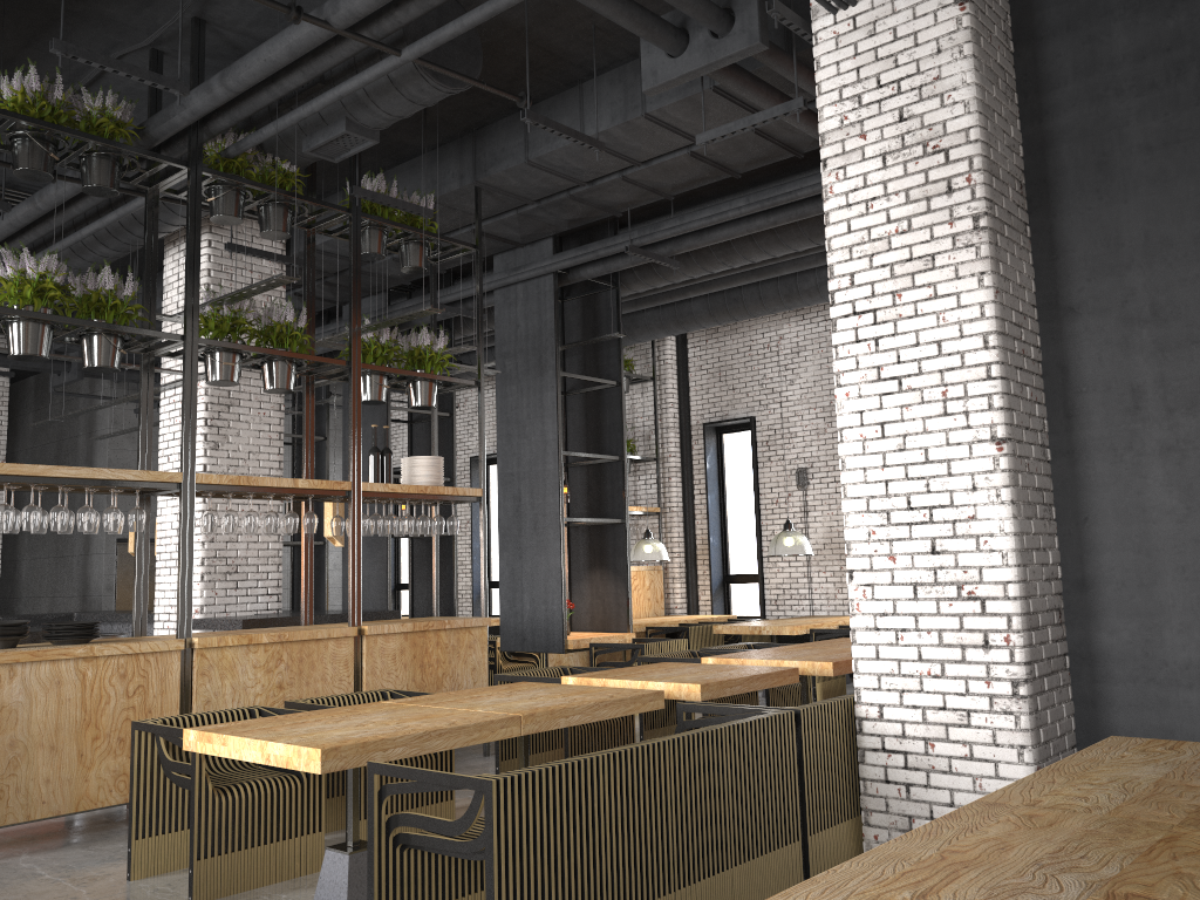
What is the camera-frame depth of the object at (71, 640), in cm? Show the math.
Edge pixels: (44, 636), (97, 638)
Physical size across the view ≈ 30.7 cm
Apparent size = sqrt((97 - 44)^2 + (638 - 636)^2) = 53 px
Focal length ≈ 1040 px
Distance from the camera = focal length * physical size / apparent size = 1040 * 30.7 / 53 = 602.4 cm
